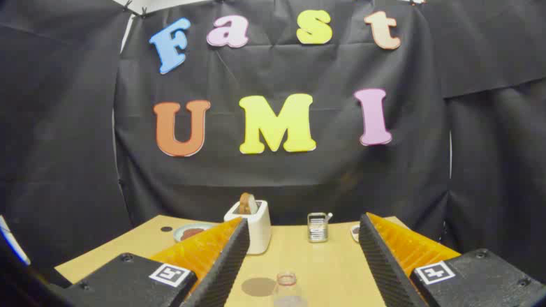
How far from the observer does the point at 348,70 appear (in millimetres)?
1011

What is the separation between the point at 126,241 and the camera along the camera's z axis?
69.7 cm

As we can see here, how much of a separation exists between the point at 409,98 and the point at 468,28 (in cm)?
57.5

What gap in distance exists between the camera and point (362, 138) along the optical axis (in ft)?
3.242

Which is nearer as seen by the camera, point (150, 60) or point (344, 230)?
point (344, 230)

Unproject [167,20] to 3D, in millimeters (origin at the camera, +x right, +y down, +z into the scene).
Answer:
(-712, -929, 1106)

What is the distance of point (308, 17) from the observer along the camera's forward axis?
3.400 ft

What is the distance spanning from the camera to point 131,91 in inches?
42.78

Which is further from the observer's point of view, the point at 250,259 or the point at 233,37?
the point at 233,37

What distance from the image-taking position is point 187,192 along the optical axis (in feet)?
3.499

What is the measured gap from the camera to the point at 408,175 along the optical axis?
0.976 meters

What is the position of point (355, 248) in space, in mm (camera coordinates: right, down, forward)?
(262, 378, 678)

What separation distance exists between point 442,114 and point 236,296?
1.265 metres

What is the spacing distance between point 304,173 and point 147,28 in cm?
141.2

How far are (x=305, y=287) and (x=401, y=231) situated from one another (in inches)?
20.51

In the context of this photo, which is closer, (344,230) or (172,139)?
(344,230)

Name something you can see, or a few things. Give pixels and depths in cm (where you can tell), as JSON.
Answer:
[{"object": "small metal container", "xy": [318, 226], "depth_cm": 77.9}, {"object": "wooden tabletop", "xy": [331, 284], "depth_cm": 49.8}, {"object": "white cup", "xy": [255, 225], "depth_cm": 68.0}, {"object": "flat round brown coaster", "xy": [259, 287], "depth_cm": 50.5}, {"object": "shallow dish", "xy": [190, 231]}, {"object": "bottle", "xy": [290, 303]}]

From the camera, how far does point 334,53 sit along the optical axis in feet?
3.365
